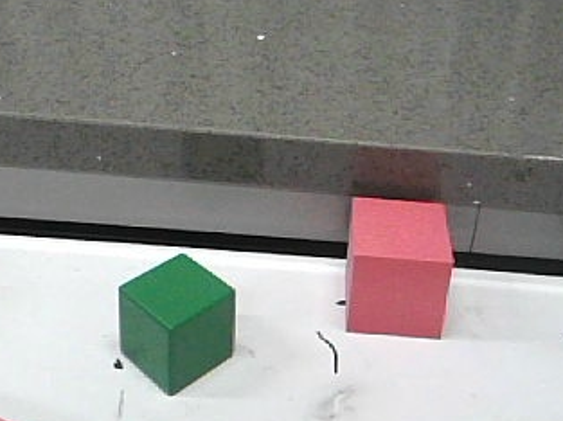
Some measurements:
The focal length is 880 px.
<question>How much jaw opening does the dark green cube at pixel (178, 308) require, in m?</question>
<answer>roughly 0.071 metres</answer>
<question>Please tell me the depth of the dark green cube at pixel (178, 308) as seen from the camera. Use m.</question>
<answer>roughly 0.481 metres</answer>
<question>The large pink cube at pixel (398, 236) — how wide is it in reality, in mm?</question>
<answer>roughly 60 millimetres</answer>
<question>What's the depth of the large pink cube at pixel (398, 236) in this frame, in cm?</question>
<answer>roughly 53.4 centimetres</answer>
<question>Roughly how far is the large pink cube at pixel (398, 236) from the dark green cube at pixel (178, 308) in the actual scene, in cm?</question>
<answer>roughly 14.0 centimetres</answer>
